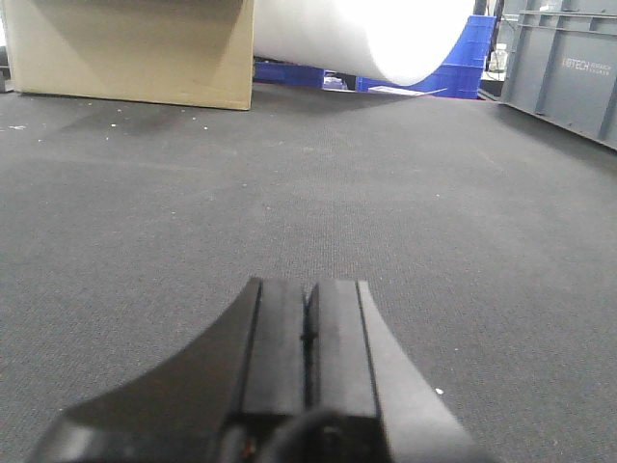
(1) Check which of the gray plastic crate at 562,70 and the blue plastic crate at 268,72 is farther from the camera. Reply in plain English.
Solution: I'd go with the blue plastic crate.
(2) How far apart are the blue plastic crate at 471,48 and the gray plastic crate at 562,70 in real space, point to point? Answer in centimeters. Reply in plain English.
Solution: Around 51.1cm.
